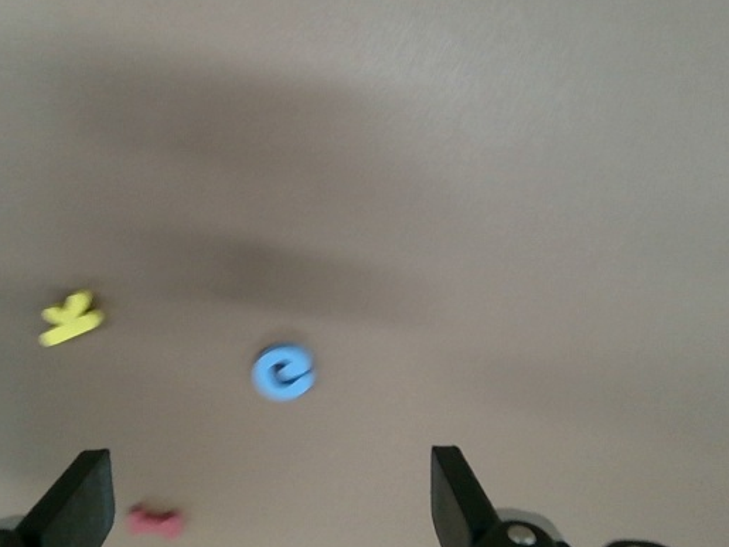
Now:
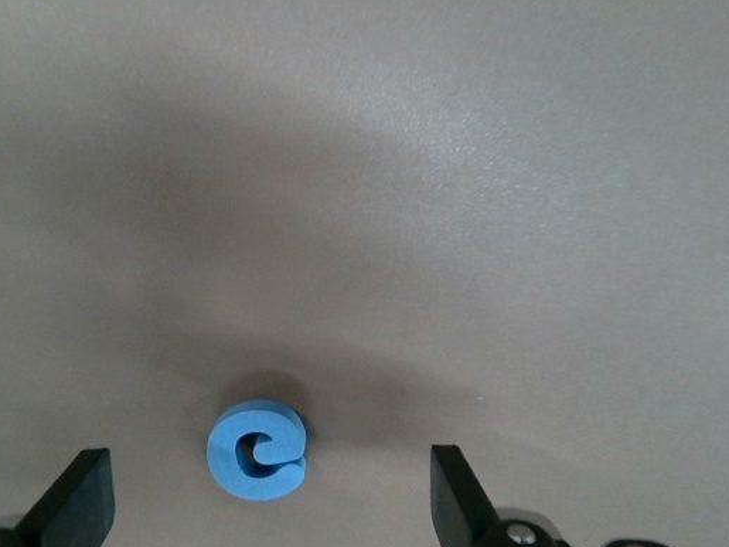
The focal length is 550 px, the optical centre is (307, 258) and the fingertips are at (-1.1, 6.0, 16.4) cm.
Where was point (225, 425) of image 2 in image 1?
[262, 362]
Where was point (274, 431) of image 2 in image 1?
[291, 357]
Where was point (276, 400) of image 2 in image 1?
[290, 341]
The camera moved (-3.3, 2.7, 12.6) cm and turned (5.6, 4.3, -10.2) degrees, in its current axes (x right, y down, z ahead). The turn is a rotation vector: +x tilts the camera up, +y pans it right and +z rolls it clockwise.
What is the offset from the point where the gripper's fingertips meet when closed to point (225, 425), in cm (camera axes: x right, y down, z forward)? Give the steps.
In image 1: (262, 362)
Lens distortion: small, but the parallax is too slight for a reliable depth
Estimated depth: about 17.0 cm
Right of the camera = (x - centre x) * depth / focal length = (225 - 307) * 17.0 / 550 = -2.5 cm
Down from the camera = (y - centre y) * depth / focal length = (425 - 258) * 17.0 / 550 = 5.2 cm
Offset = (right, down, depth) - fingertips = (-2.5, 5.2, 17.0) - (-1.1, 6.0, 16.4) = (-1.4, -0.8, 0.6) cm
Would the fingertips close on that exact spot? maybe
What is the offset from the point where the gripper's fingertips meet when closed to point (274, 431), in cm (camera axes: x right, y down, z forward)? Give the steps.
In image 1: (291, 357)
Lens distortion: small
With the camera's turn undone = (291, 357) rotated by (-5.6, -4.3, 10.2) degrees = (226, 406)
Shift in x = 226 - 274 = -48 px
Pixels from centre = 226 - 307 = -81 px
Depth = (focal length * move right - pixels from centre * move ahead) / shift = (550 * (-3.3) - (-81) * 12.6) / (-48) = (-1815 - (-1020.6)) / (-48) = -794.4 / (-48) = 16.6 cm
Right of the camera = (x - centre x) * depth / focal length = (274 - 307) * 16.6 / 550 = -1.0 cm
Down from the camera = (y - centre y) * depth / focal length = (431 - 258) * 16.6 / 550 = 5.2 cm
Offset = (right, down, depth) - fingertips = (-1.0, 5.2, 16.6) - (-1.1, 6.0, 16.4) = (0.1, -0.8, 0.2) cm
Would the fingertips close on that exact spot? yes
